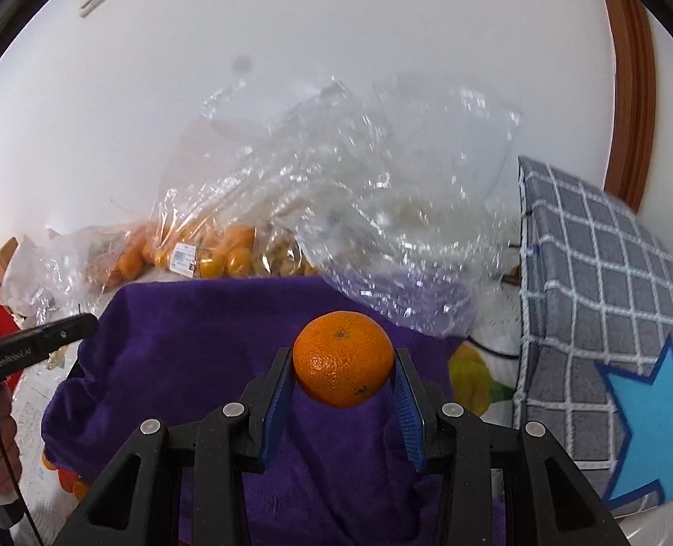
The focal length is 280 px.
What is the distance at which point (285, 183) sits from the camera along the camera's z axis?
0.30 m

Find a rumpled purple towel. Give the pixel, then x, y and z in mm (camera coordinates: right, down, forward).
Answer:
(190, 339), at (-139, 61, 239)

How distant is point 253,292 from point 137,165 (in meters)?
0.34

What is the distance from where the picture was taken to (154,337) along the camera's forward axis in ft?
0.80

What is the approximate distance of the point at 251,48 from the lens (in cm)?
25.9

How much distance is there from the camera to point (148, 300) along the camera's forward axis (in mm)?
260

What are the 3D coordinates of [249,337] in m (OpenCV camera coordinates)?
(-0.076, 0.055, 0.233)

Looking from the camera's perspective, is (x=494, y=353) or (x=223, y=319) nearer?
(x=494, y=353)

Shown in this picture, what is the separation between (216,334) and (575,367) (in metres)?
0.30

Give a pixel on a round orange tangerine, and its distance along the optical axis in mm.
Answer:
(343, 358), 102 mm

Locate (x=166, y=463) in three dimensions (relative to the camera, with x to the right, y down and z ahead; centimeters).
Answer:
(-4.5, 5.0, 5.2)

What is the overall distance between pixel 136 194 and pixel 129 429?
389mm

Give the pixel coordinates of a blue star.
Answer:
(657, 421)

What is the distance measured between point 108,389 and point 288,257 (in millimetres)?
232

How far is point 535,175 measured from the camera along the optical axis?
221mm

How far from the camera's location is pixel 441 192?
193mm

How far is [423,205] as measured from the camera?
0.21 m

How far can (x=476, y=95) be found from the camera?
13.4 cm

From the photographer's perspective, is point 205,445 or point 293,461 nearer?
point 205,445
